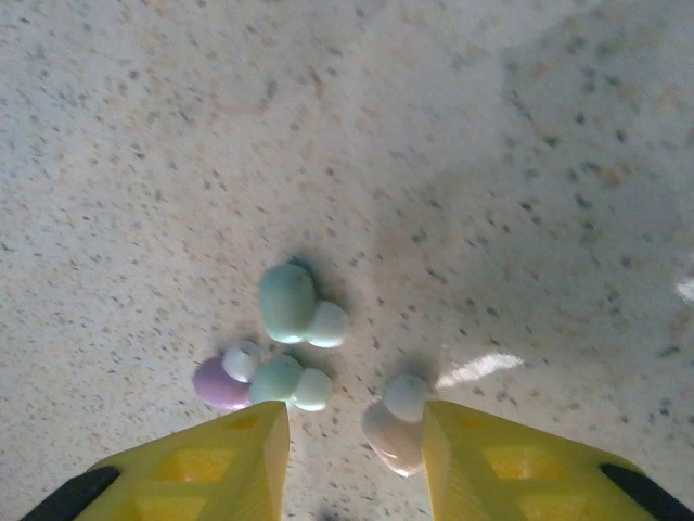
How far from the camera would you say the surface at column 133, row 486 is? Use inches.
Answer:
2.3 in
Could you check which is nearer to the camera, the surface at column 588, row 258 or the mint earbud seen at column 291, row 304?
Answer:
the surface at column 588, row 258
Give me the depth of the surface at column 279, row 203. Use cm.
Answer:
11.3 cm
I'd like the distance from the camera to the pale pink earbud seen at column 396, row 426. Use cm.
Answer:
11.5 cm
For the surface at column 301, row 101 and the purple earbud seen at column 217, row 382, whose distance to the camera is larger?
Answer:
the purple earbud seen at column 217, row 382
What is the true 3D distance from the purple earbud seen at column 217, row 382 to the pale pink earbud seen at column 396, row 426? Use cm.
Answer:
5.8 cm
